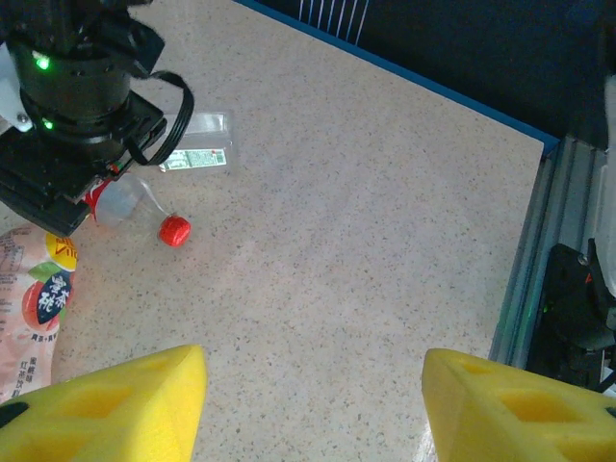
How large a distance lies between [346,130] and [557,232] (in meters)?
0.308

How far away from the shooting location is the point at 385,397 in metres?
0.356

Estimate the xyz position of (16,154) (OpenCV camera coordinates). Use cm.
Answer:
(-19.0, -5.0, 24.2)

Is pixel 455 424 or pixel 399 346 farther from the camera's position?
pixel 399 346

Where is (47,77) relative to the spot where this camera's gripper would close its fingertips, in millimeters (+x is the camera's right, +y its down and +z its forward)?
(-131, -110, 91)

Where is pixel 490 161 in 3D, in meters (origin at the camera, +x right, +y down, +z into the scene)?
(0.259, -0.098, 0.530)

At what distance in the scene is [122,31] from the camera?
7.12 inches

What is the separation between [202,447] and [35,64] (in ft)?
0.995

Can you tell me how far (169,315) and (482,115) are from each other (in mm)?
525

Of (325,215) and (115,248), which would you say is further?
(325,215)

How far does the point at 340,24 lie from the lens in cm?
62.2

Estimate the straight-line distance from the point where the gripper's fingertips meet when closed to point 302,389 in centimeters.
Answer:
28.3

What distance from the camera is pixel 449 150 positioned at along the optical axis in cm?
53.0

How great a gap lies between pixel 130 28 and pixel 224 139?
26.2 centimetres

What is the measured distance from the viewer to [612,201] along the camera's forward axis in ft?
0.833

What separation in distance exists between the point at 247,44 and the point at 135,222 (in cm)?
34.9

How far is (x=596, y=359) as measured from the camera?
1.290 ft

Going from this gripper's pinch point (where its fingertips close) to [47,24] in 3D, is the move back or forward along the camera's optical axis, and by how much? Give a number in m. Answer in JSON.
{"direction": "forward", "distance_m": 0.057}

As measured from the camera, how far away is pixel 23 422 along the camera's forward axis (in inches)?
2.30

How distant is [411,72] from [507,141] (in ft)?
0.619

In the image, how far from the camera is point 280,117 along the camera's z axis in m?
0.519

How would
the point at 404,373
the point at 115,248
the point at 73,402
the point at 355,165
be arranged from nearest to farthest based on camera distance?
the point at 73,402 → the point at 404,373 → the point at 115,248 → the point at 355,165

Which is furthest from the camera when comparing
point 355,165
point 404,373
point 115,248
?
point 355,165

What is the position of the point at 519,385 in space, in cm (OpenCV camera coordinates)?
(4.0, 2.9, 7.0)

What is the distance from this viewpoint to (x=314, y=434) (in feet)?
1.095

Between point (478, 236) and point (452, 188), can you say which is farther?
point (452, 188)

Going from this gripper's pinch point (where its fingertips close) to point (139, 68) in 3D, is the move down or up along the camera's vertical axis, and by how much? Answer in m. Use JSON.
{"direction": "up", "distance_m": 0.117}
